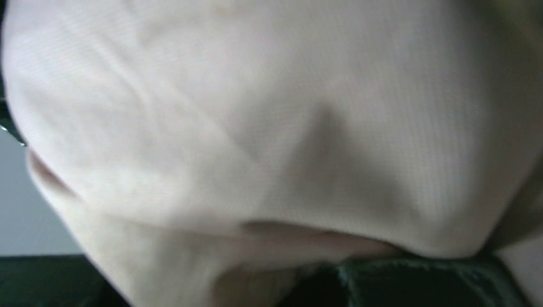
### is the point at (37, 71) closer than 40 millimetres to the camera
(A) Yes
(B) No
(B)

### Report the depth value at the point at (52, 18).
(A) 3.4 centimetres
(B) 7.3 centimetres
(B)

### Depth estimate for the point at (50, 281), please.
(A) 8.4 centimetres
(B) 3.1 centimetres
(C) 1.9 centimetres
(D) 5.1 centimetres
(B)

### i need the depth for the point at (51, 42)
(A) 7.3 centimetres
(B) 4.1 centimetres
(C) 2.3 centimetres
(A)

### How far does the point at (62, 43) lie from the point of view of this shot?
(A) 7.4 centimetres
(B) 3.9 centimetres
(A)

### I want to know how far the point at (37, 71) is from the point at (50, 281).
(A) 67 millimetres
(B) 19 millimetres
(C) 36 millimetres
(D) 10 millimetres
(A)

